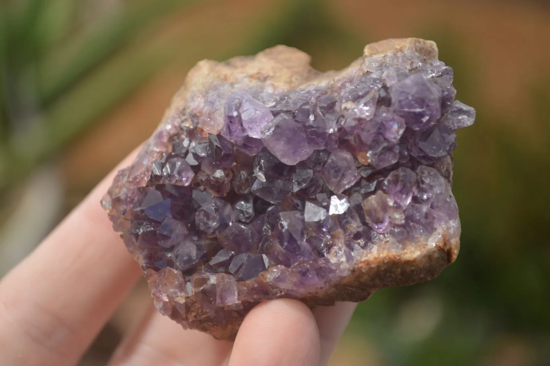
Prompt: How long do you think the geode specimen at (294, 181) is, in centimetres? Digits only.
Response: 6.8

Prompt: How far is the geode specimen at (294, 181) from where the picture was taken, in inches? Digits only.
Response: 5.5

